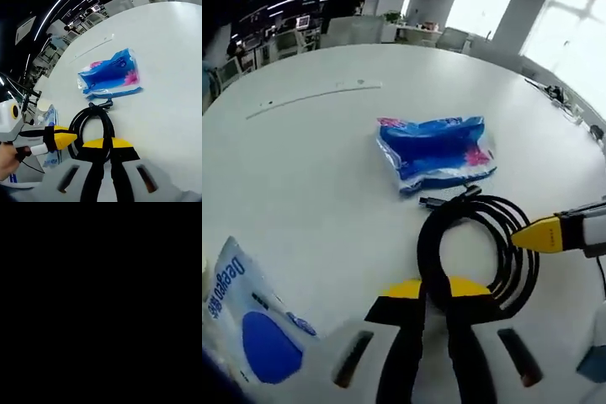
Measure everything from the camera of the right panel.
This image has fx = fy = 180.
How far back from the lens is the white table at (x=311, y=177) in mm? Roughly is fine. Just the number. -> 168
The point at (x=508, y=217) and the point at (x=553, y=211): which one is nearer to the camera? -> point at (x=508, y=217)
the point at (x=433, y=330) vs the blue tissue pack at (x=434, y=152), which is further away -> blue tissue pack at (x=434, y=152)
